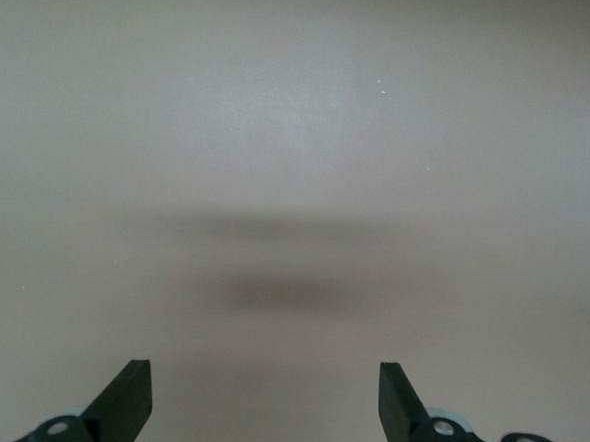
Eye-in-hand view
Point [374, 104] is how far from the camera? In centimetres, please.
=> Point [374, 104] sits about 44.2 centimetres away.
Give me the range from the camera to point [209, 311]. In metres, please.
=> The depth is 0.472 metres.
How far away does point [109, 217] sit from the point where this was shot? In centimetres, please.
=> Point [109, 217] sits about 45.3 centimetres away.
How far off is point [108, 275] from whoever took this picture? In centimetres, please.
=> That's 46.4 centimetres.
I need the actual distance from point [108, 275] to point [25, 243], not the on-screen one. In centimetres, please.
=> approx 10.5 centimetres
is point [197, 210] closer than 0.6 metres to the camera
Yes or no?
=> yes
